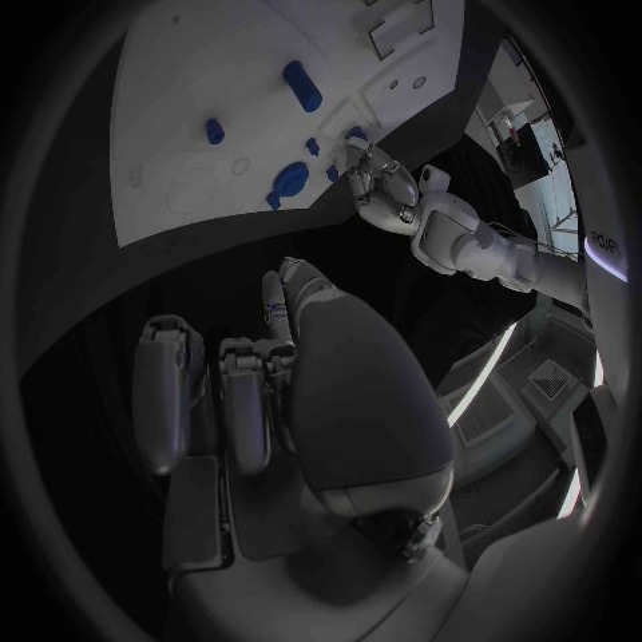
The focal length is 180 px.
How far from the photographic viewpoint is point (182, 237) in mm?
215

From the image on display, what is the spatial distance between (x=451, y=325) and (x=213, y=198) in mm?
1336

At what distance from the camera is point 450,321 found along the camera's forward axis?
3.313 feet

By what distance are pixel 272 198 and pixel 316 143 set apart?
105 mm

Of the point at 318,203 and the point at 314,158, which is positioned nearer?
the point at 314,158

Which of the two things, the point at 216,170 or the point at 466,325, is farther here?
the point at 466,325

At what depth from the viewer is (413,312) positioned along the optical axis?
996 mm

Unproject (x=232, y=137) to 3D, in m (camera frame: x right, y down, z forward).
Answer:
(-0.077, -0.133, 0.120)

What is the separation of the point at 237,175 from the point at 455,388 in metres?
2.667

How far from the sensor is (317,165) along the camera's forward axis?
0.272 m

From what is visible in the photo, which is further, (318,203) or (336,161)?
(318,203)

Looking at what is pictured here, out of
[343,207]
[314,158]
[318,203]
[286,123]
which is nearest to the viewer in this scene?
[286,123]

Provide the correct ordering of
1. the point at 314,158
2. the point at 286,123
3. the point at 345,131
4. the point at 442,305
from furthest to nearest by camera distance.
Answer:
the point at 442,305 > the point at 314,158 > the point at 345,131 > the point at 286,123

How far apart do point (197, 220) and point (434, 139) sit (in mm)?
608

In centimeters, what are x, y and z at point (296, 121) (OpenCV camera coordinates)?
(-2.4, -18.5, 15.8)

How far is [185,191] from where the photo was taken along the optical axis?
150 millimetres

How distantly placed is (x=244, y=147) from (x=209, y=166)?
0.140 feet

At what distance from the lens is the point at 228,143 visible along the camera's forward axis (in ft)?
0.406

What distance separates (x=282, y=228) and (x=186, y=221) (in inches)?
11.67

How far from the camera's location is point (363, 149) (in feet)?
0.659

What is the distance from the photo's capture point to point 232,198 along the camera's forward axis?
220 mm

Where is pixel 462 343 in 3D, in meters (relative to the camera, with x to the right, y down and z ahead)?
(1.036, 0.131, 1.034)

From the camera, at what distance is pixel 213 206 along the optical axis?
0.208 metres
